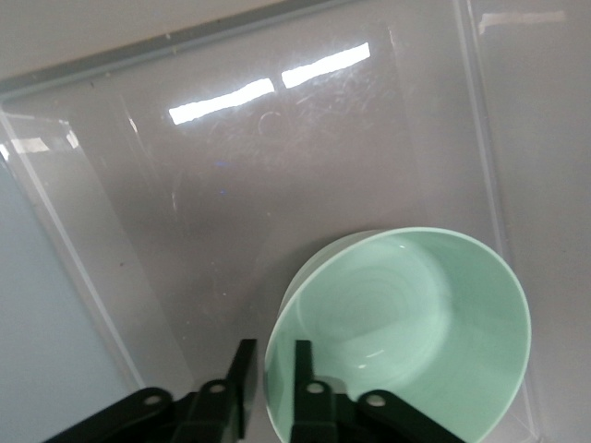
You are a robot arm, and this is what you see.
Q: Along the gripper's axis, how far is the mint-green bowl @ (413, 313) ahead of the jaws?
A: About 3.4 cm.
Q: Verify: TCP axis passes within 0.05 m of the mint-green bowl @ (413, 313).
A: nope
